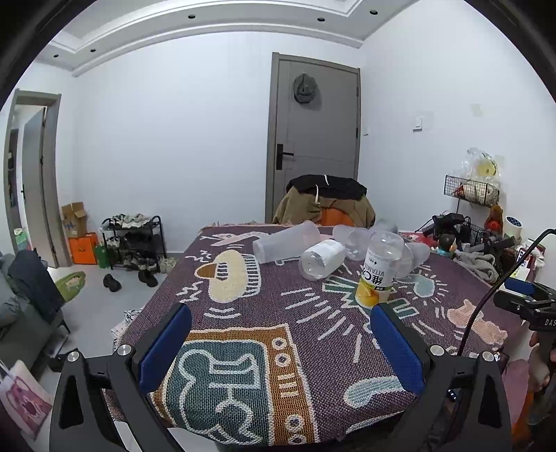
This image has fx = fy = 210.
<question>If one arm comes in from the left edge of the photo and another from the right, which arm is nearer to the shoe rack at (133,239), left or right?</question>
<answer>left</answer>
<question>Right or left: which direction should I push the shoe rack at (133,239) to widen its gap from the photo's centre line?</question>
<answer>left</answer>
